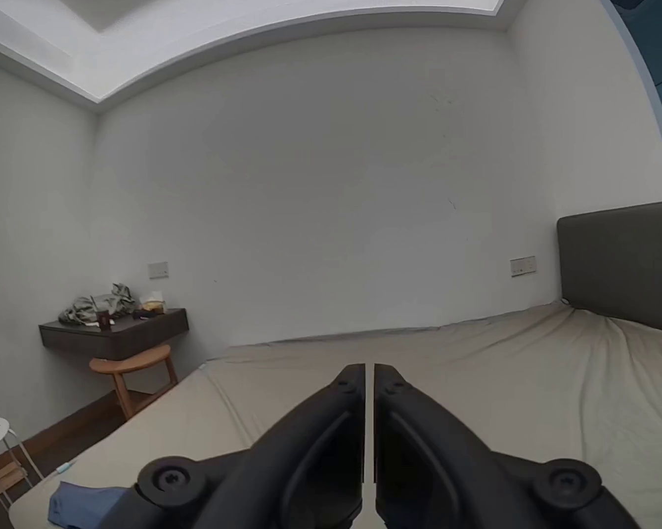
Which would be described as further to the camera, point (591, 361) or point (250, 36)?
point (250, 36)

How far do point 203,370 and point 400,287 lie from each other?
108.5cm

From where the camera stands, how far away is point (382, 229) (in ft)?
4.748

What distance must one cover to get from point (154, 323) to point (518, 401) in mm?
1640

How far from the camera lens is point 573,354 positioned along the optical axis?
28.20 inches

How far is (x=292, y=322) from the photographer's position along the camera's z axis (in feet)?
5.061

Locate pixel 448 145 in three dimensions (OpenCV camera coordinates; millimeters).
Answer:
(638, -659, 1370)

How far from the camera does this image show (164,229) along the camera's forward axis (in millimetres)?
1622

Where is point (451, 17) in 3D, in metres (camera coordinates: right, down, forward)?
(0.712, -1.589, 1.210)

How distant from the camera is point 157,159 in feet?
5.284

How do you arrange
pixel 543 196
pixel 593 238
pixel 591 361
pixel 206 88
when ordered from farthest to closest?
pixel 206 88 > pixel 543 196 > pixel 593 238 > pixel 591 361

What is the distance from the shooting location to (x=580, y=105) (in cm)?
88.0

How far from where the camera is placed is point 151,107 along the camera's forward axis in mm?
1612

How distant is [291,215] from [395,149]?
668 mm

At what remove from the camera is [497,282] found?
4.528ft

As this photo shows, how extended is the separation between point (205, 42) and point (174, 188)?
1.057 metres

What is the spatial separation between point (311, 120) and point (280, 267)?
0.851 m

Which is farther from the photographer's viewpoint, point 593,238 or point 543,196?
point 543,196

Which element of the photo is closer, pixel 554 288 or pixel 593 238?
pixel 593 238

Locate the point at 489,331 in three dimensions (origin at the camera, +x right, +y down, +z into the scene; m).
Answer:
(0.750, 0.335, 1.183)

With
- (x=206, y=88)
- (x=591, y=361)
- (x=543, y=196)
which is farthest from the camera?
(x=206, y=88)

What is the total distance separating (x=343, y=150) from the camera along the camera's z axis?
4.756 feet

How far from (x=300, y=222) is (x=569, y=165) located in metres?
1.556
